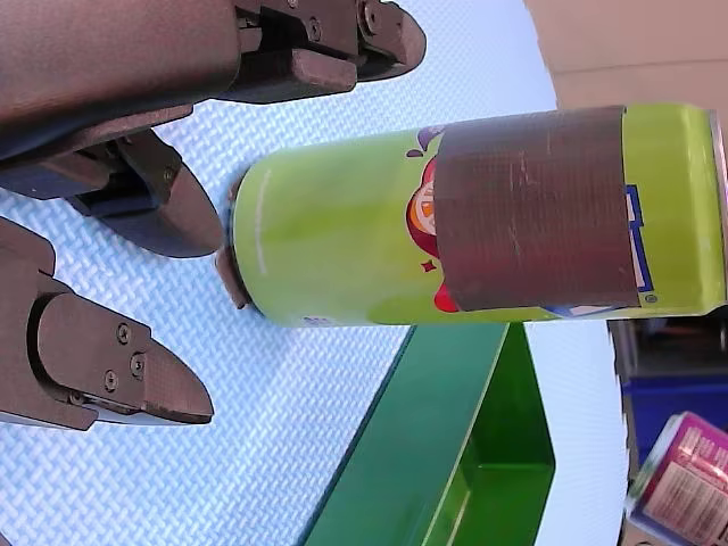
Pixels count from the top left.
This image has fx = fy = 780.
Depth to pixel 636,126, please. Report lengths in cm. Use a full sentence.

Pixel 636,126 is at a depth of 15.9 cm.

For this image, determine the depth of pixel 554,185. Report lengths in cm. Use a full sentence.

Seen from the camera, pixel 554,185 lies at a depth of 16.6 cm.

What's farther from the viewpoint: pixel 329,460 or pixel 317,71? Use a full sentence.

In this photo, of pixel 329,460 and pixel 317,71, the more distant one is pixel 329,460.

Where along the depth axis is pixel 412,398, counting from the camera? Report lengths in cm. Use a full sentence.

Looking through the camera, pixel 412,398 is about 28.2 cm away.

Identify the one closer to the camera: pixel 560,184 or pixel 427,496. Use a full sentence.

Depth-wise, of pixel 560,184 and pixel 427,496, the nearer is pixel 560,184.

